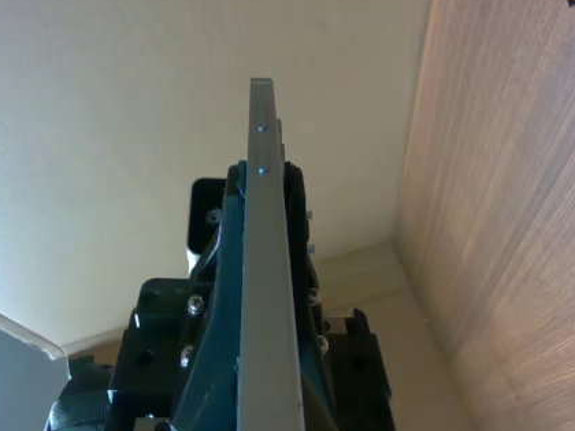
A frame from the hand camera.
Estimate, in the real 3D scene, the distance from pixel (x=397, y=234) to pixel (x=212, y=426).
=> Close to 880mm.
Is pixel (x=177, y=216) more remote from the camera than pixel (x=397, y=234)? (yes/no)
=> No.
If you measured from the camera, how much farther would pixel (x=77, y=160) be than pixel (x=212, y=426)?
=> That's about 463mm.
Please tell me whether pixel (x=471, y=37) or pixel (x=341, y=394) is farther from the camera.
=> Looks like pixel (x=471, y=37).
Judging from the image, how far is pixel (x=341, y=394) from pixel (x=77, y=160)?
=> Roughly 479mm in a straight line.
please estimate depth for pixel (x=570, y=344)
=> Estimated at 421mm.
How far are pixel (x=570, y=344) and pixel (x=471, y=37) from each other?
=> My estimate is 303mm.
